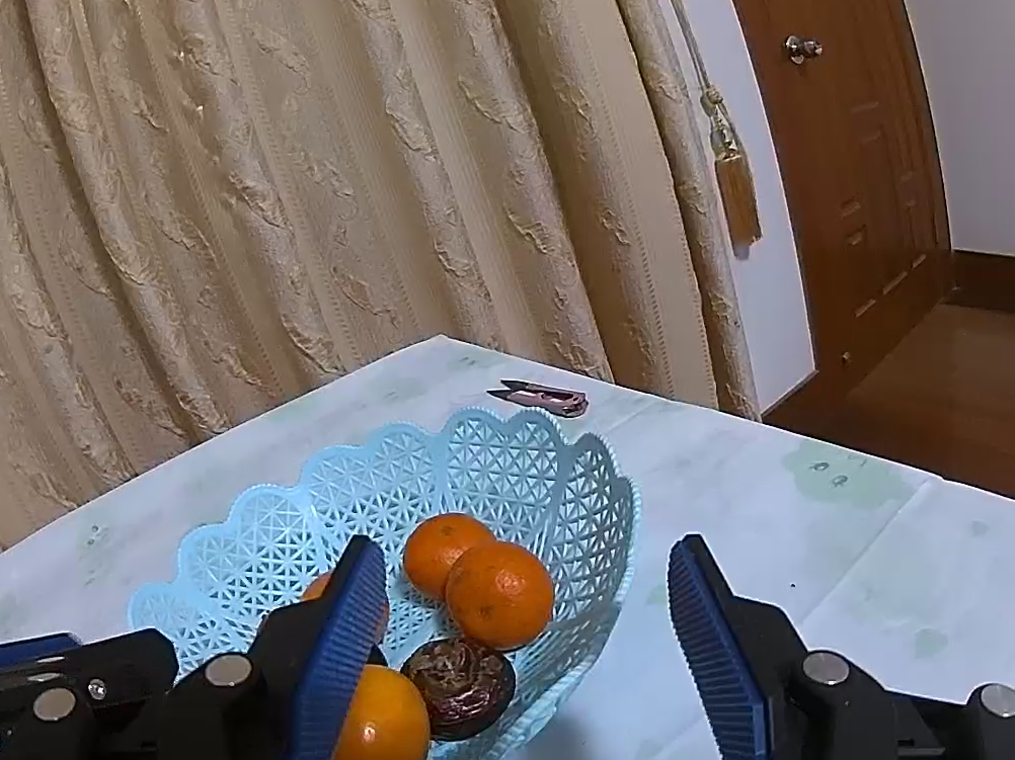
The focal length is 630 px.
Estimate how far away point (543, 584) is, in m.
0.209
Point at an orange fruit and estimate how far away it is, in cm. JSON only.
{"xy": [502, 595], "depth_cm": 20.4}
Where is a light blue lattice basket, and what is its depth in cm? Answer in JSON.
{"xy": [553, 495], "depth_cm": 25.2}
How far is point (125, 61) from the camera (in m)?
0.597
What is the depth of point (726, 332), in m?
1.010
